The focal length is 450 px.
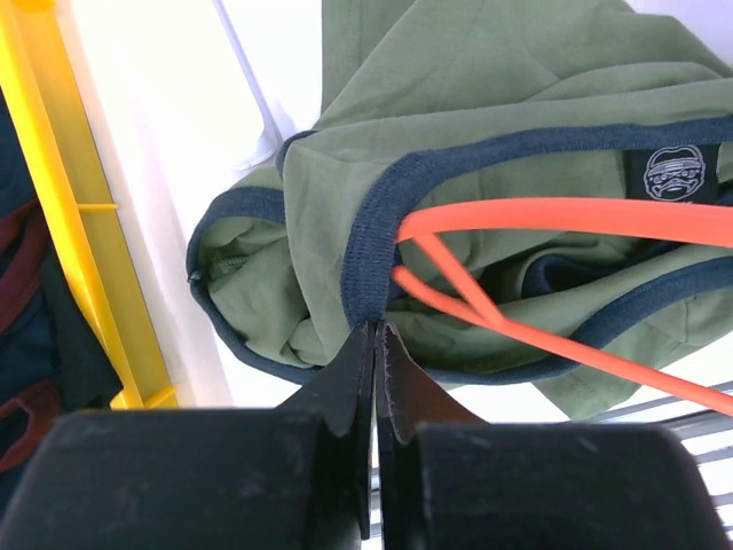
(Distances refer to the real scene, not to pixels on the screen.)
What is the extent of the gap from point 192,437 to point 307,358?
216mm

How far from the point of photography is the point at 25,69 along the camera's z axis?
0.23 m

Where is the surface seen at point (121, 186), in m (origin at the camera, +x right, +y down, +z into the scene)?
(-0.164, -0.058, 0.290)

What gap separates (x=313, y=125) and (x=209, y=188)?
3.07 inches

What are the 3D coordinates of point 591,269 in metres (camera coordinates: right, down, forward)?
(0.108, -0.003, 0.219)

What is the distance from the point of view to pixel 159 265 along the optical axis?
295mm

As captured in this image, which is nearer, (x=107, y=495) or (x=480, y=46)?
(x=107, y=495)

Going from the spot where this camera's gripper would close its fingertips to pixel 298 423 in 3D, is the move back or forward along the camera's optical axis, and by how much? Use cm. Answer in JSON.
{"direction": "back", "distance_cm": 11.4}

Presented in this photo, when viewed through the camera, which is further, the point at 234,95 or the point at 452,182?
the point at 234,95

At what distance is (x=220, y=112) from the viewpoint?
255mm

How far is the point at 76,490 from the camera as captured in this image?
3.1 centimetres

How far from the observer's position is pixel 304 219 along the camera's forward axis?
171mm

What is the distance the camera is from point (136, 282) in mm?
294

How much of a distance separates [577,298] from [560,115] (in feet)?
0.27

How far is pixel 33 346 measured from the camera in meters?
0.24

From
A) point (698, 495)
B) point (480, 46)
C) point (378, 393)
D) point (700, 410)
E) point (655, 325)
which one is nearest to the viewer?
point (698, 495)

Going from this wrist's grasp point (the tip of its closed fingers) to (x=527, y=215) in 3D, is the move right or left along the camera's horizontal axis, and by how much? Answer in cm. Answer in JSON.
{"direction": "right", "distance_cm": 4.1}

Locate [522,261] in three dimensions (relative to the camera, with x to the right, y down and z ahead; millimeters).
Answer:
(74, -7, 221)

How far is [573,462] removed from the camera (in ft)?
0.10

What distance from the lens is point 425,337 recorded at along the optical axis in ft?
0.72

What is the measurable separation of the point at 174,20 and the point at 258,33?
0.152 ft

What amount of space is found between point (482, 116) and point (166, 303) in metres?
0.23

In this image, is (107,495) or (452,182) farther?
(452,182)

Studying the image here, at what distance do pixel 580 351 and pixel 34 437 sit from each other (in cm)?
26.5

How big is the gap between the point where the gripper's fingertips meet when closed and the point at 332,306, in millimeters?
23

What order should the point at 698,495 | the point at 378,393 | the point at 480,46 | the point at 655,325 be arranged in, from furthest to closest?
the point at 655,325
the point at 480,46
the point at 378,393
the point at 698,495

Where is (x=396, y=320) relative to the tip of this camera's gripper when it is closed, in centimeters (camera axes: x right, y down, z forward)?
(1.1, 0.2, 6.6)
